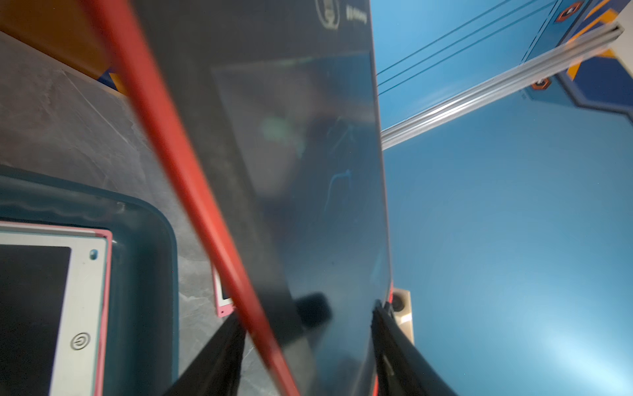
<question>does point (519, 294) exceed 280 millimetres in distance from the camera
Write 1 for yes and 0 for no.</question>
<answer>1</answer>
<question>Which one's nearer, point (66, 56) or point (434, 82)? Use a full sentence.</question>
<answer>Measured from the camera, the closer of point (66, 56) and point (434, 82) is point (66, 56).</answer>
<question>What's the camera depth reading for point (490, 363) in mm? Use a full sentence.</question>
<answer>Point (490, 363) is at a depth of 550 millimetres.</answer>
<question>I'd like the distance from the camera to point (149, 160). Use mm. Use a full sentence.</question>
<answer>The depth of point (149, 160) is 355 millimetres.</answer>
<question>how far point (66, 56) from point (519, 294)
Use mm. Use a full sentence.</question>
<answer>The segment joining point (66, 56) and point (519, 294) has a length of 980 millimetres.</answer>
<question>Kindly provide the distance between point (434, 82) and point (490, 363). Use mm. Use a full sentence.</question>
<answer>The vector from point (434, 82) to point (490, 363) has a length of 679 millimetres.</answer>
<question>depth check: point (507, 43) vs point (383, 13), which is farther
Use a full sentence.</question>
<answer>Seen from the camera, of point (507, 43) and point (383, 13) the further one is point (507, 43).</answer>
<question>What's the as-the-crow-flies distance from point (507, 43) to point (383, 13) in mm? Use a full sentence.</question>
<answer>The segment joining point (507, 43) and point (383, 13) has a length of 370 millimetres.</answer>
